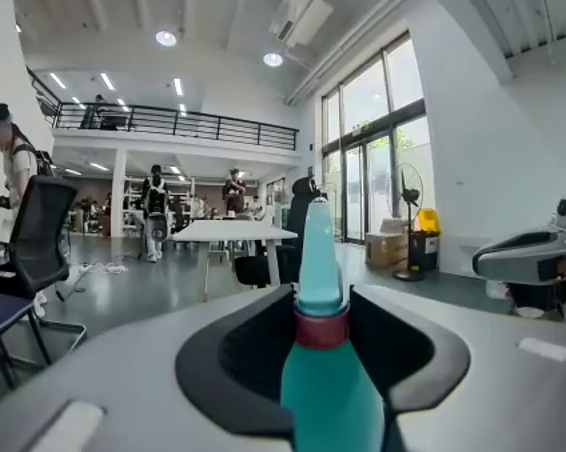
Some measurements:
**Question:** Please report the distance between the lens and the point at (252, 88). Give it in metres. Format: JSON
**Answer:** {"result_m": 5.473}

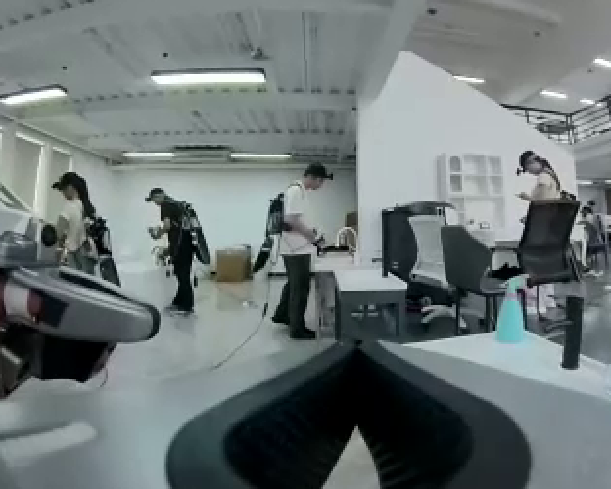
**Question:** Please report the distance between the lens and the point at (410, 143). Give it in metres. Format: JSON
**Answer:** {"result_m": 3.614}

